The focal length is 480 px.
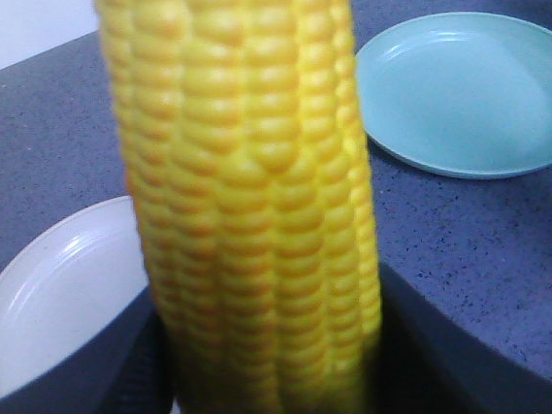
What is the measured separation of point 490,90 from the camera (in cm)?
40.1

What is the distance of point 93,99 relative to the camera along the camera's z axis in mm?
477

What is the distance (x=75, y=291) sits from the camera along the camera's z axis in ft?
1.118

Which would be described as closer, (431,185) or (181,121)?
(181,121)

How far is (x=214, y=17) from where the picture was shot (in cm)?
6.4

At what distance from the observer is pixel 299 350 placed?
8.4cm

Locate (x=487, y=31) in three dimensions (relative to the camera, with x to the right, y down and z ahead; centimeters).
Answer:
(19.1, -15.9, 43.1)

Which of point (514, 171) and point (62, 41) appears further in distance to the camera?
point (62, 41)

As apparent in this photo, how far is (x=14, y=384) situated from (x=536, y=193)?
1.208 feet

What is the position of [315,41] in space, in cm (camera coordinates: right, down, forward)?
(0.6, -2.5, 7.0)

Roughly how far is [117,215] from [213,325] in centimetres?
29.5

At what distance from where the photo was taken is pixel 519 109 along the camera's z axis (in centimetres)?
38.5

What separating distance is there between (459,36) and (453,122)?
0.352 feet

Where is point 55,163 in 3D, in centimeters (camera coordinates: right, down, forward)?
(-19.7, -3.9, 42.8)

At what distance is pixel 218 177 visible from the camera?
0.072m

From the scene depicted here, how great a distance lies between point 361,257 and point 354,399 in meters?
0.028

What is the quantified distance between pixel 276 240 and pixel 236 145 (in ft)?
0.055

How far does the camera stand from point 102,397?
67 millimetres

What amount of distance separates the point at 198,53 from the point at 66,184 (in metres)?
0.383

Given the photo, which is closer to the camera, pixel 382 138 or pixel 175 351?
pixel 175 351

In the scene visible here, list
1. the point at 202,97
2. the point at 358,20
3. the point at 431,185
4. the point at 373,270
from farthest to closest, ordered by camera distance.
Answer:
the point at 358,20 → the point at 431,185 → the point at 373,270 → the point at 202,97

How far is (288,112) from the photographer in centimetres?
7.0

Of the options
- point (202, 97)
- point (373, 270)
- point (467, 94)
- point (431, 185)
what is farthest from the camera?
point (467, 94)
